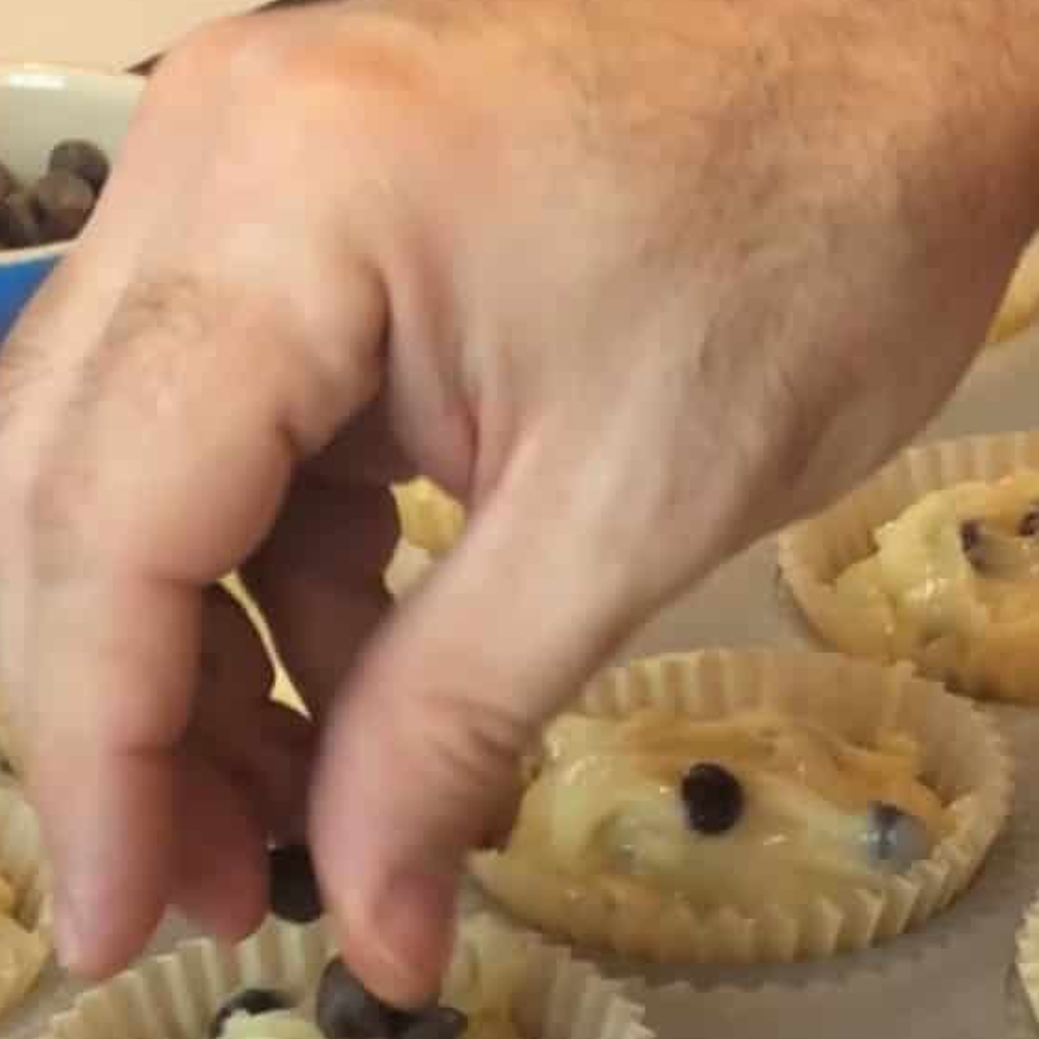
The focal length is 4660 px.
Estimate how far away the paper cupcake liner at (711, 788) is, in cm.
57.7
